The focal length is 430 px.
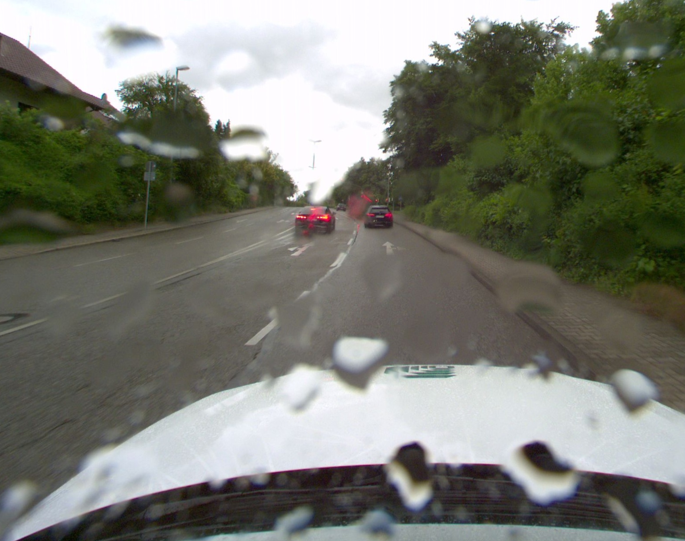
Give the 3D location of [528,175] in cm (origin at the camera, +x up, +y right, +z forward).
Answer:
(293, 594, 1263)

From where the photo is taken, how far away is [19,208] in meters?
17.3

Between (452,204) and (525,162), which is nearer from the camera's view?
(525,162)

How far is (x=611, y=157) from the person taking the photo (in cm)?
722

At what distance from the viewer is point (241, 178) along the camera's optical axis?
79965 mm

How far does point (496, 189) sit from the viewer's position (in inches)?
587

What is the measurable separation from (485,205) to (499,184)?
1.10 metres

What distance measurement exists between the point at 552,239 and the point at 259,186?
237 ft

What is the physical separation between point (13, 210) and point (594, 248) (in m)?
18.5

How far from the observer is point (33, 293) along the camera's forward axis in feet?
29.1

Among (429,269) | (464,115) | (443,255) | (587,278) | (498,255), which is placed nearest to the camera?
(587,278)

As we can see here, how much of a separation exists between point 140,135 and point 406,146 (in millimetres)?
24510

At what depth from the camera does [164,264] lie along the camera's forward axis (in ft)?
40.3

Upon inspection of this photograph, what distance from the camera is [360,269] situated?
1023 cm

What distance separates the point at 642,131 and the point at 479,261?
4.55 metres

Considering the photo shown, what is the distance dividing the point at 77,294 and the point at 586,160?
974 centimetres

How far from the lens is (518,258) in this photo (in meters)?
10.7

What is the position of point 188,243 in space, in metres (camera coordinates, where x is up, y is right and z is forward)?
(1.17, -5.86, 18.19)

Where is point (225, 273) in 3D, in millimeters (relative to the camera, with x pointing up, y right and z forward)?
(-3, -2529, 10401)

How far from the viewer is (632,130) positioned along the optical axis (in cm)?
719

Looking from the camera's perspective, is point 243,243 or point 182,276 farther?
point 243,243

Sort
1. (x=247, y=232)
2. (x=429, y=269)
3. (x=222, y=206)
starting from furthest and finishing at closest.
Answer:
(x=222, y=206) > (x=247, y=232) > (x=429, y=269)
